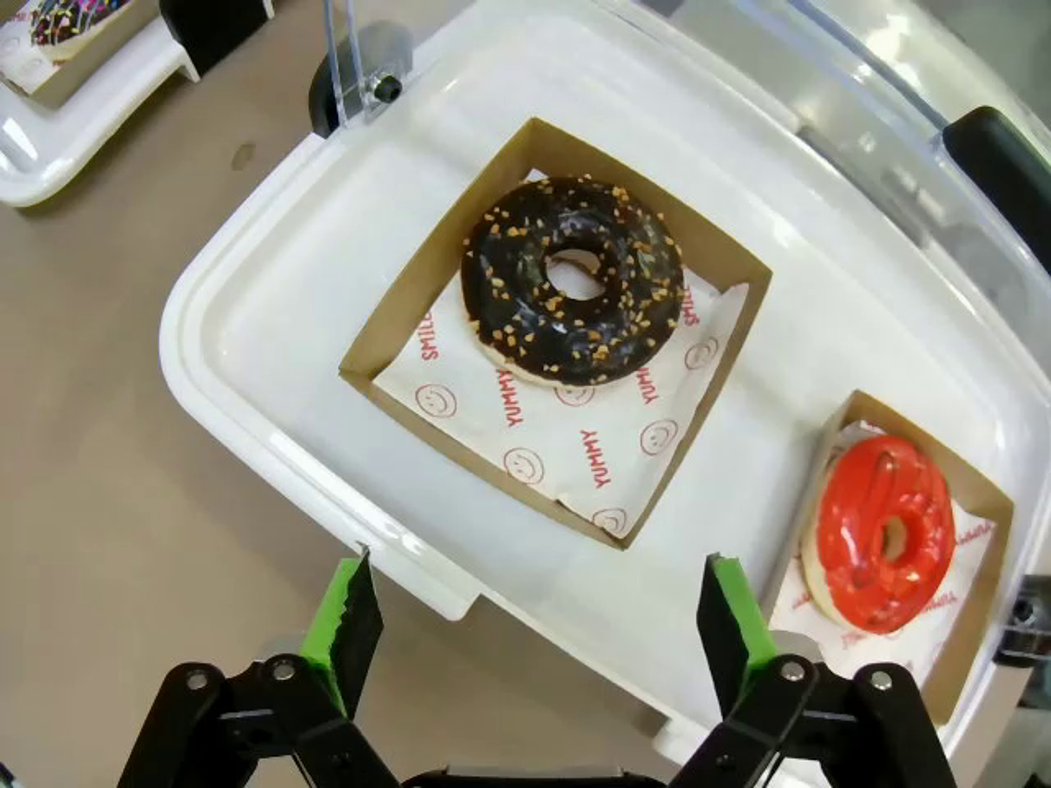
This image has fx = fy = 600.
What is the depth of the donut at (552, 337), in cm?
24.3
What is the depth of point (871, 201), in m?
0.283
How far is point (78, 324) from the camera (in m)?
0.235
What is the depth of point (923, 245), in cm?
28.0
